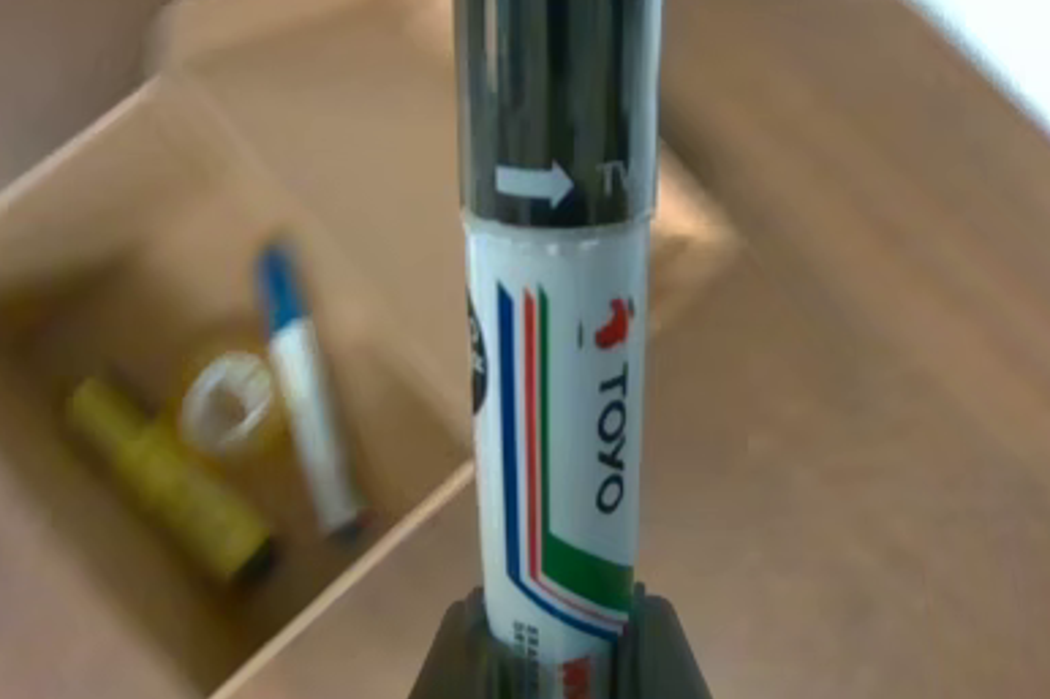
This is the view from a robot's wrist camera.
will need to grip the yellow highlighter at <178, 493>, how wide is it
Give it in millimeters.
roughly 31mm
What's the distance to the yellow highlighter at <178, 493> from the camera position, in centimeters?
roughly 39.2cm
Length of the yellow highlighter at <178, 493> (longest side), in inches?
roughly 4.7in
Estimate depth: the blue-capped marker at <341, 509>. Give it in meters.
roughly 0.409m
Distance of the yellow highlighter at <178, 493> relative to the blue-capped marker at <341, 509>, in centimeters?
roughly 7.2cm
